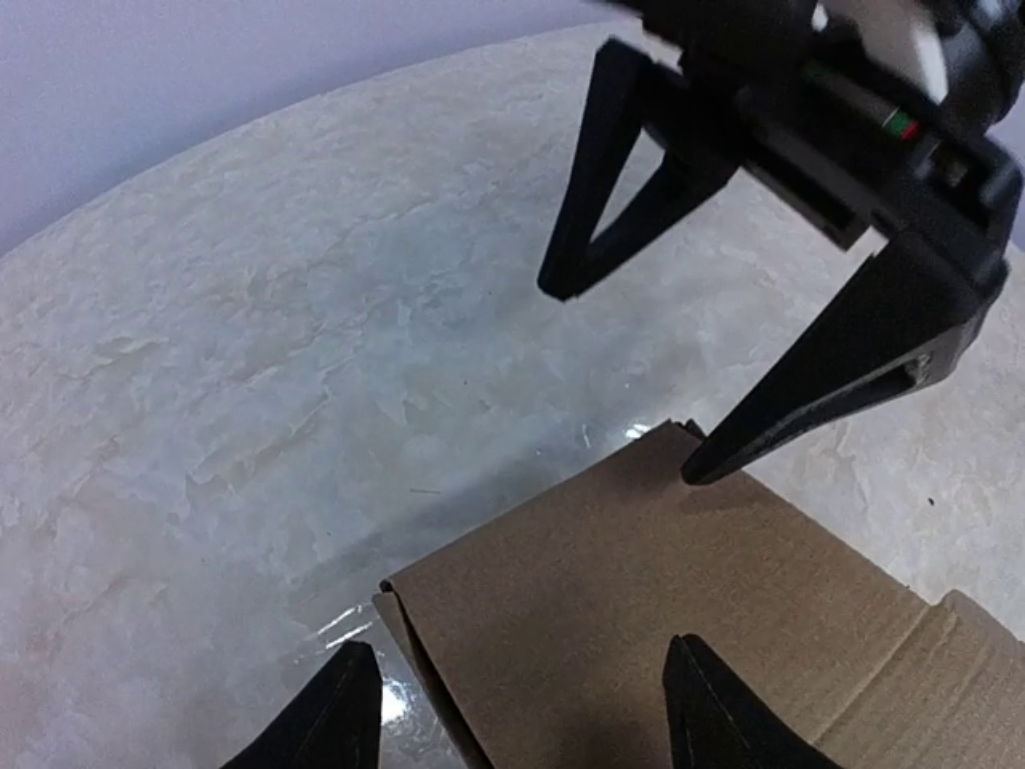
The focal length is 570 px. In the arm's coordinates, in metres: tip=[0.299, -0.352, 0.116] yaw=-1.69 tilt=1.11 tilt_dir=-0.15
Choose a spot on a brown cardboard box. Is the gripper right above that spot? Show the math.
Brown cardboard box: pixel (535, 625)
Spot straight below the gripper: (514, 687)
Gap right in the picture: about 0.006 m
Gap up in the picture: about 0.016 m
Picture right, in the arm's axes = (cos(yaw), sin(yaw)) = (cos(-1.69), sin(-1.69)) = (-0.119, -0.993)
Picture up, in the arm's axes = (-sin(yaw), cos(yaw)) = (0.993, -0.119)
Move = gap right * picture right + gap up * picture up = 0.006 * (-0.119, -0.993) + 0.016 * (0.993, -0.119) = (0.015, -0.008) m
New position = tip + move = (0.299, -0.352) + (0.015, -0.008) = (0.314, -0.360) m
Distance to move = sqrt(0.015^2 + (-0.008)^2) = 0.017 m
Lined up (within 0.02 m)? 0.017 < 0.02, so yes
